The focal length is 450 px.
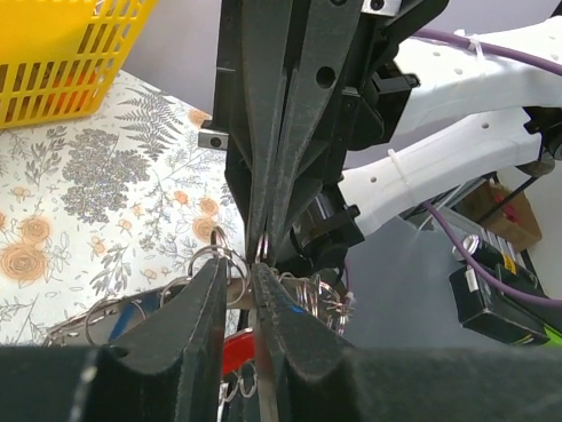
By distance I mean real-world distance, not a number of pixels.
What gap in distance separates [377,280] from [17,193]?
19.72 inches

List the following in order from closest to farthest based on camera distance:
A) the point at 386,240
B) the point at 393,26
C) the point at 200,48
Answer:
the point at 393,26 → the point at 200,48 → the point at 386,240

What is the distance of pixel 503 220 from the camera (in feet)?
8.111

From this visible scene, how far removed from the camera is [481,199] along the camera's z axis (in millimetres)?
2587

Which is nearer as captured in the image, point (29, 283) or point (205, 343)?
point (205, 343)

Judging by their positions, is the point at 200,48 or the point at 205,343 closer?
the point at 205,343

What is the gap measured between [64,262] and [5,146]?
0.162 m

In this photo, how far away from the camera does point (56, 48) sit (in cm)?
43.5

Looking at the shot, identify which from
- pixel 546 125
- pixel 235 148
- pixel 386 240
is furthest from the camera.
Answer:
pixel 386 240

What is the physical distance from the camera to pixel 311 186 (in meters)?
0.226

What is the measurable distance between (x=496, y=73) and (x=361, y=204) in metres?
0.183

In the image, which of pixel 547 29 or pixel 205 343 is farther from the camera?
pixel 547 29

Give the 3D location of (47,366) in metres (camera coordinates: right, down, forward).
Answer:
(-0.017, 0.012, 0.032)

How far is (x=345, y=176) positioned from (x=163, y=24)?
382 millimetres

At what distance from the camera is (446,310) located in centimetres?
73.7

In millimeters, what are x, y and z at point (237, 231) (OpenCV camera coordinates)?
(-58, 27, 597)

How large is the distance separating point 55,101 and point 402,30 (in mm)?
398

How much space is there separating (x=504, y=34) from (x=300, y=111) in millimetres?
280

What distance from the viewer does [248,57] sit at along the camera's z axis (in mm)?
186

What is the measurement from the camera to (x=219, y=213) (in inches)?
23.59

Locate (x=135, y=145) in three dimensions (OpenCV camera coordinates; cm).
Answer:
(-19.6, -8.8, 59.2)

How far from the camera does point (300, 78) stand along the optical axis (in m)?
0.186

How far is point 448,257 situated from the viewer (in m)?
0.832
